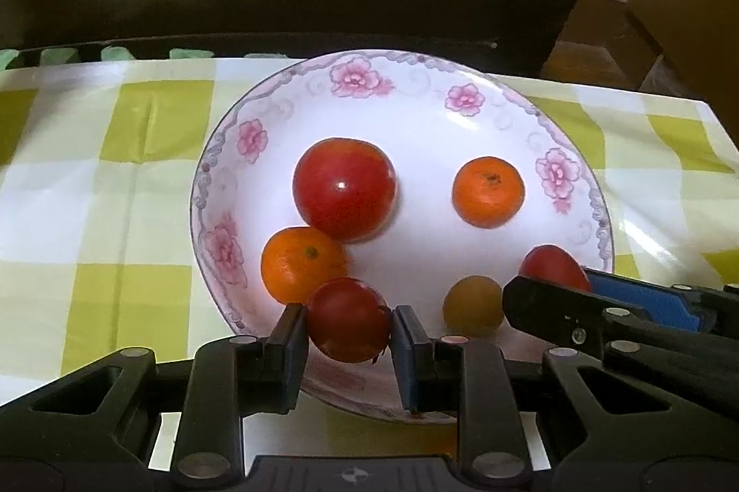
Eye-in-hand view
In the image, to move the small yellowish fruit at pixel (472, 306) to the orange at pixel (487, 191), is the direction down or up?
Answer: Up.
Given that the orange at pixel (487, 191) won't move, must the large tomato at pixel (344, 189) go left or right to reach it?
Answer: Right.
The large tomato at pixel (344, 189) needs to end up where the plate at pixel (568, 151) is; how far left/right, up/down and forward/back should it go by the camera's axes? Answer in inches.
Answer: Right: 4.4 inches, up: 0.8 inches, forward: 1.5 inches.
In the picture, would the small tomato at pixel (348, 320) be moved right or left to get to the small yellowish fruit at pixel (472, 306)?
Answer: Right.
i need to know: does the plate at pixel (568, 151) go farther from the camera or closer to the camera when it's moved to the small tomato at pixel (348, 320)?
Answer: Closer.
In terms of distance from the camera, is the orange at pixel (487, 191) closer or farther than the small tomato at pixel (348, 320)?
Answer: Farther.
